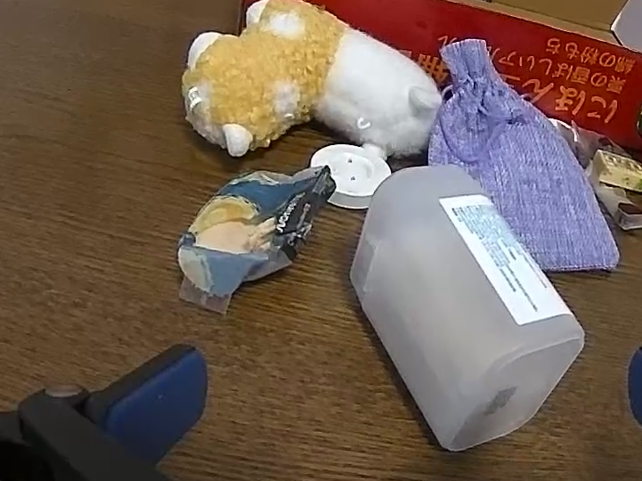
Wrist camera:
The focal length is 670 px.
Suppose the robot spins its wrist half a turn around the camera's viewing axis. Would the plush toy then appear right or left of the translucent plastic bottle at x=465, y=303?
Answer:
right
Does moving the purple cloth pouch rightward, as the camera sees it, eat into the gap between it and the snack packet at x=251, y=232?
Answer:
no
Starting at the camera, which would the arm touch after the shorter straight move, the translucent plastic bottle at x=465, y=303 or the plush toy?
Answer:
the translucent plastic bottle
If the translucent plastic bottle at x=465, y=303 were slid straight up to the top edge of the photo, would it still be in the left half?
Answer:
no
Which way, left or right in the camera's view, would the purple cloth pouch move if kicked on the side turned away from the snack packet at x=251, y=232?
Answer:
left
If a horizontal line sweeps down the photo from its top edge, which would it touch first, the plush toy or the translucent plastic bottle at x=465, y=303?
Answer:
the plush toy
